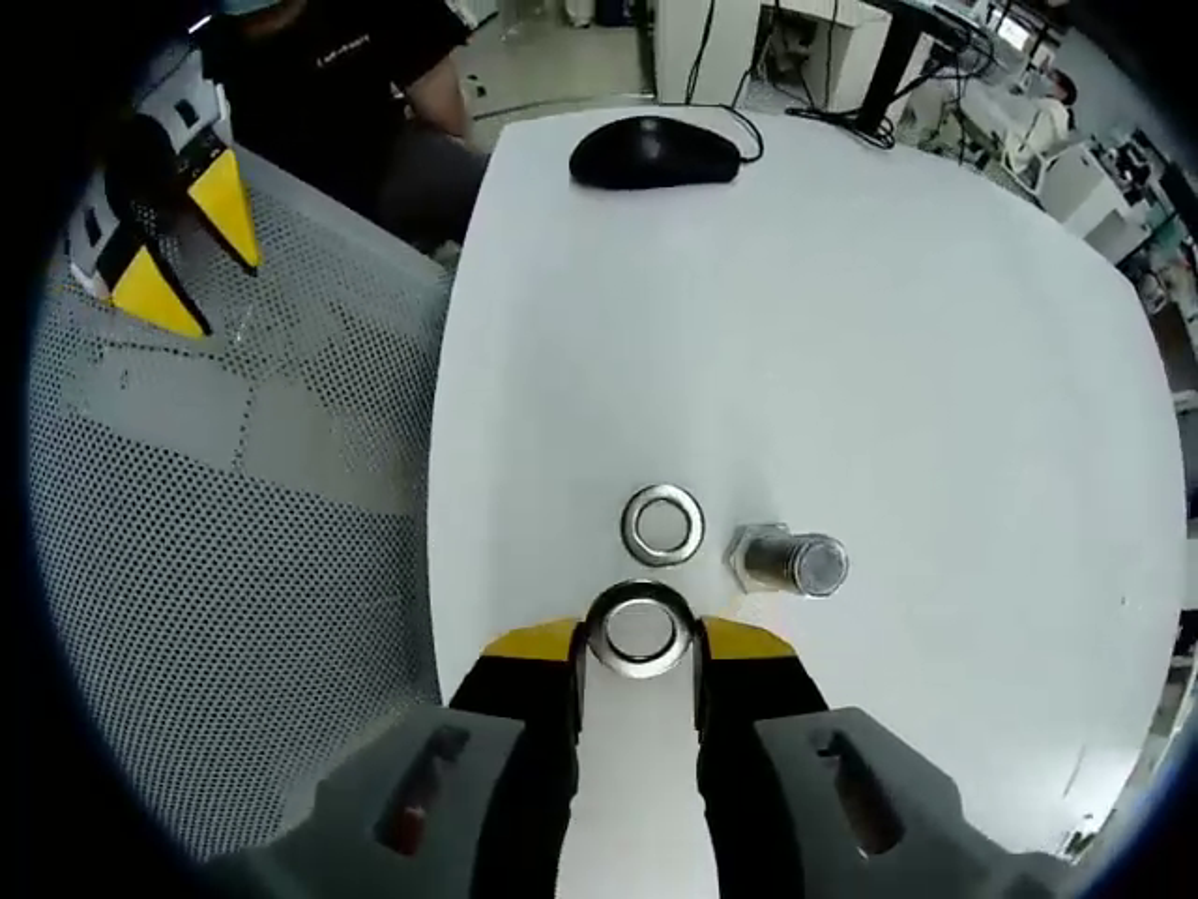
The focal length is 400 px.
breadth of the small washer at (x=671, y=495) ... 3.5 centimeters
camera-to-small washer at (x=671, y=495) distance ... 17.1 centimeters
